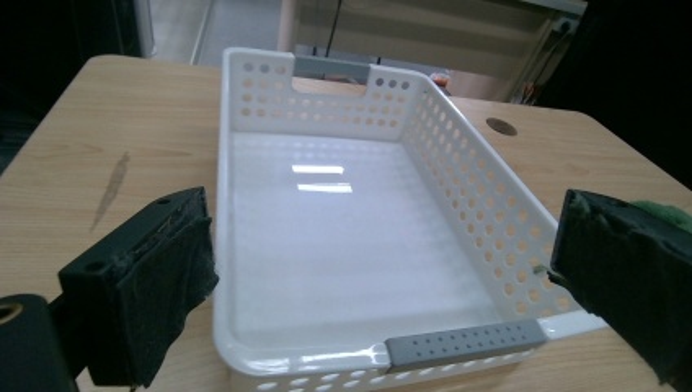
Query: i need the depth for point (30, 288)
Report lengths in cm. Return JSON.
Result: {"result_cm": 21}
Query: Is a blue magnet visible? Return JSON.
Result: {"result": false}
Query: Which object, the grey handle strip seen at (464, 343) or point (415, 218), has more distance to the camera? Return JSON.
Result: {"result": "point (415, 218)"}
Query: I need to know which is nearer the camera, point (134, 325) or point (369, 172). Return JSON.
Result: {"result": "point (134, 325)"}
